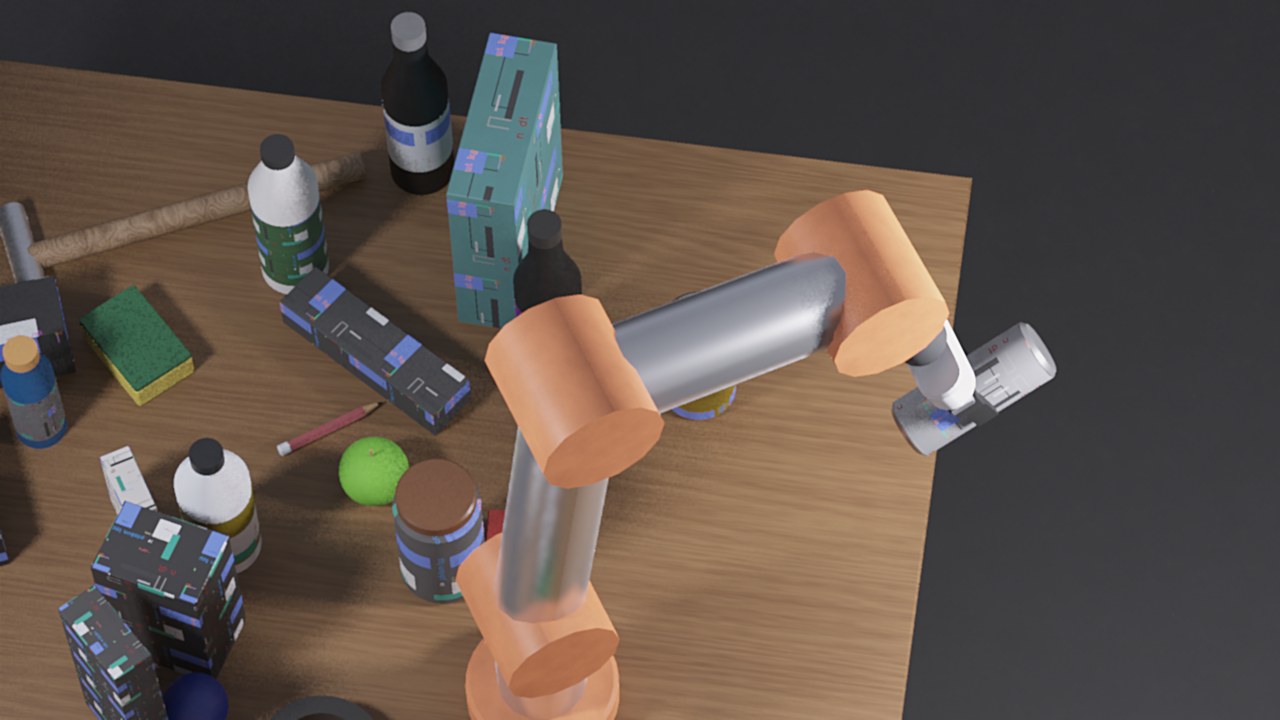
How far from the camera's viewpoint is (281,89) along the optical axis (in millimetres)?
4637

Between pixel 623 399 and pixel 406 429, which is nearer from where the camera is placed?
pixel 623 399

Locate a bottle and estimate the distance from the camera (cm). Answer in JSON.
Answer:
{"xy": [416, 112], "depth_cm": 366.6}

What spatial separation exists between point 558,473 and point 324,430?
0.615m

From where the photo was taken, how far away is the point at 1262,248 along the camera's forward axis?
4.520m

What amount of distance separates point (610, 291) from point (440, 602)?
352 mm

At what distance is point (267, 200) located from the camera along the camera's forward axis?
11.839 ft

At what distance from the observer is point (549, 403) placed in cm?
305.2

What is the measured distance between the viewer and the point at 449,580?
3.532 meters

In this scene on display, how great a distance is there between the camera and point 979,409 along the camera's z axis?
132.47 inches

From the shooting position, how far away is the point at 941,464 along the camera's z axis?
4389mm

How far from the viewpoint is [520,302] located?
3574 millimetres

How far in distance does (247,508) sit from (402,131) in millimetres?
397

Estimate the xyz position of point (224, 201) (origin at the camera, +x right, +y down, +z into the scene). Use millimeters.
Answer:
(-381, -145, 3756)

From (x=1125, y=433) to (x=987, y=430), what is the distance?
0.148 meters

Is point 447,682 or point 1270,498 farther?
point 1270,498

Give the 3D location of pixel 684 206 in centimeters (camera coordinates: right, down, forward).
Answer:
(4.1, -14.2, 377.7)

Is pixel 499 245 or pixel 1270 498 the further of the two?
pixel 1270 498

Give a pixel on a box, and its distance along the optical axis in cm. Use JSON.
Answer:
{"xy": [110, 661], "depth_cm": 334.6}
